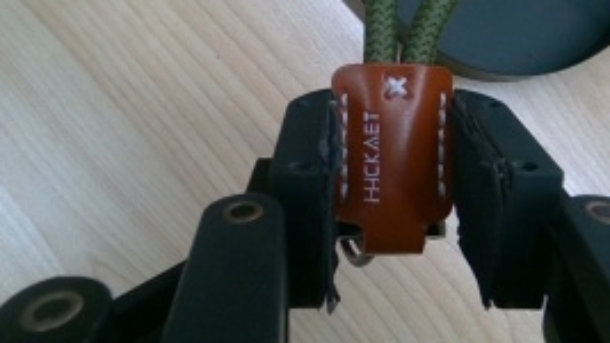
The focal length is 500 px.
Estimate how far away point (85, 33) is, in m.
0.25
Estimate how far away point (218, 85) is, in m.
0.25
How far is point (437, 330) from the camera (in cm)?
24.1
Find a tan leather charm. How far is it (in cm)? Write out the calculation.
Position in the image: (394, 184)
Opposite edges: (391, 65), (391, 252)
Size in pixels = 252 - 65 = 187 px
Actual size ≈ 3.6 cm
Distance from the camera = focal length · actual size / size in pixels = 500 · 3.6 / 187 = 9.6 cm
